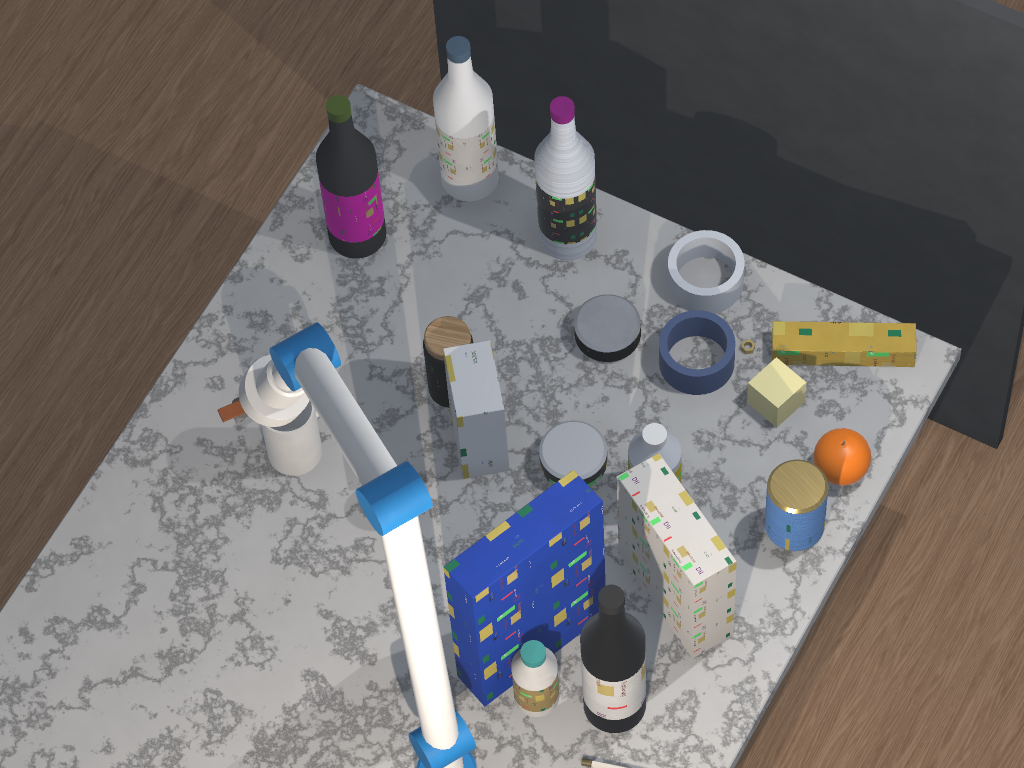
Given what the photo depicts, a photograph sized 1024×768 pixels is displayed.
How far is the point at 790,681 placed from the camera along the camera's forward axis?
15.548 feet

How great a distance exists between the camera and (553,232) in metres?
4.31

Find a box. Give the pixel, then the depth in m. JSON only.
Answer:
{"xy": [476, 409], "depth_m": 4.076}

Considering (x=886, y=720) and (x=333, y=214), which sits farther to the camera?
(x=886, y=720)

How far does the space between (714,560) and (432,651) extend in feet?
1.33

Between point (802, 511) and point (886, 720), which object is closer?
point (802, 511)

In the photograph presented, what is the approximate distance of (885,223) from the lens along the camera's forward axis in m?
4.55

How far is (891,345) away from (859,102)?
13.11 inches

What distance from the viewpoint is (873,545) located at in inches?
190.45

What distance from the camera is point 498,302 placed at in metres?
4.34

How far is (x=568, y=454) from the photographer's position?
13.728 feet

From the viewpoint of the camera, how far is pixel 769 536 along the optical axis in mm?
4147

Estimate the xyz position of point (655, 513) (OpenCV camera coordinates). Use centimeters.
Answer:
(16.9, 15.2, 394.8)

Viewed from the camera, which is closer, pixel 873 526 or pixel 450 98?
pixel 450 98

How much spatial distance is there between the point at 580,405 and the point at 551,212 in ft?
0.81

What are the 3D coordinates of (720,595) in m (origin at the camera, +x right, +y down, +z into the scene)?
(0.246, 0.250, 3.970)

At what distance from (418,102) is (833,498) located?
4.358 feet

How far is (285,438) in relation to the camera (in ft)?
13.58
